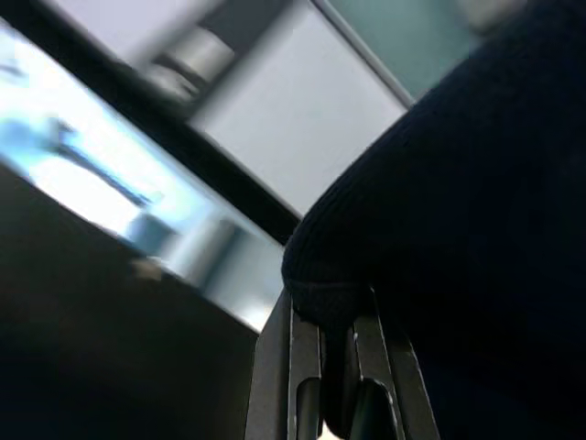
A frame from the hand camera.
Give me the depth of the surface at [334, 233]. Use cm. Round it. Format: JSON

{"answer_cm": 7}

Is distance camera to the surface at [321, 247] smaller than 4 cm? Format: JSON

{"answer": false}

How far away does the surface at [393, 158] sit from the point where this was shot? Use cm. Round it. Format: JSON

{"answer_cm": 7}

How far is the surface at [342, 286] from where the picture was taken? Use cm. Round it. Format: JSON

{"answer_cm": 7}

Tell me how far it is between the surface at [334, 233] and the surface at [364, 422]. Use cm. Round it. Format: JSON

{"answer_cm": 3}

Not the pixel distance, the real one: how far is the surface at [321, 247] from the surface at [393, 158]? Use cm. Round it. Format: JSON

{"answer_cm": 2}

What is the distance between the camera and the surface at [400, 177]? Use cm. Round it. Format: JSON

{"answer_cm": 7}

